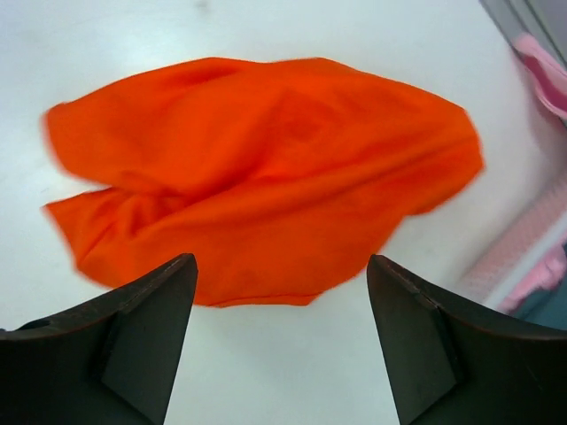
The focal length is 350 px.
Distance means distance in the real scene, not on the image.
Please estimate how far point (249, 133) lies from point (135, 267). 6.7 inches
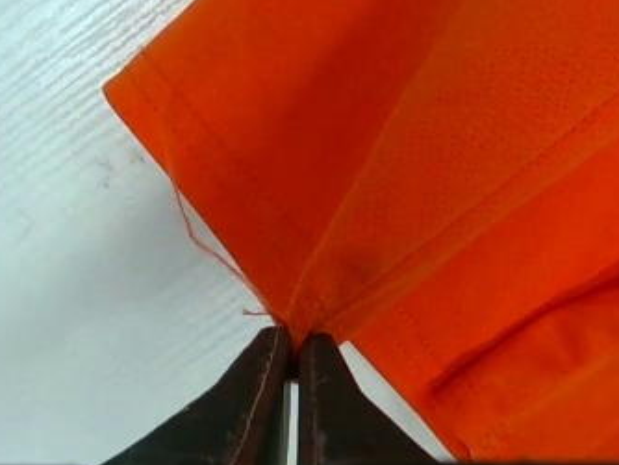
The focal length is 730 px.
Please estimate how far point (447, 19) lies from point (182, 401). 5.7 inches
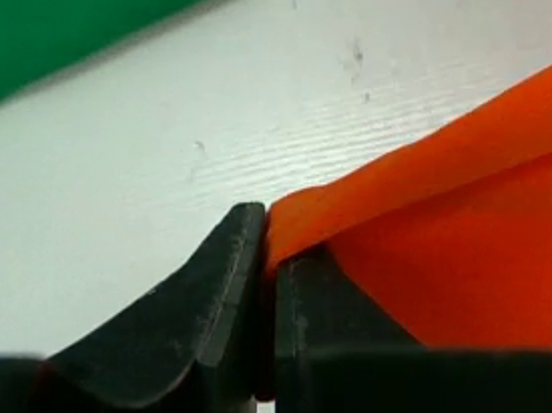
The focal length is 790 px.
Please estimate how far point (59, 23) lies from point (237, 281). 13.5 inches
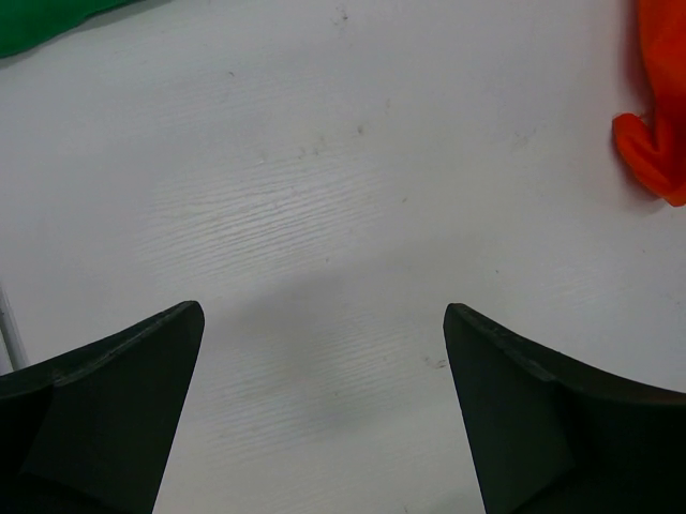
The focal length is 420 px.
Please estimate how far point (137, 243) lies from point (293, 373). 5.8 inches
